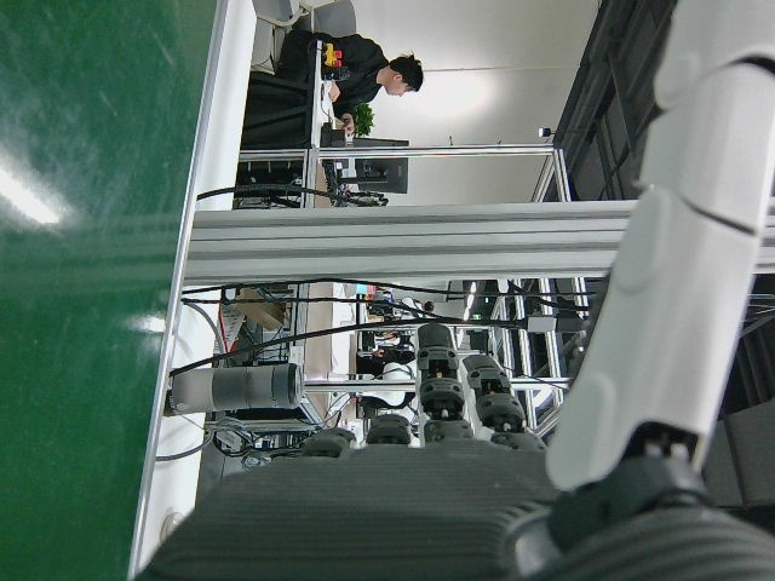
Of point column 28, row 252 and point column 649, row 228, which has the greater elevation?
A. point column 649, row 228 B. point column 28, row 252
A. point column 649, row 228
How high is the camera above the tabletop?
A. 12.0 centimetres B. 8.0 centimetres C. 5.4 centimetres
A. 12.0 centimetres
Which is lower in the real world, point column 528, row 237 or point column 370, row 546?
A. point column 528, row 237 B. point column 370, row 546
B. point column 370, row 546
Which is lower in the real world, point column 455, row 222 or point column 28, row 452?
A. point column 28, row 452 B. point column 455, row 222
A. point column 28, row 452
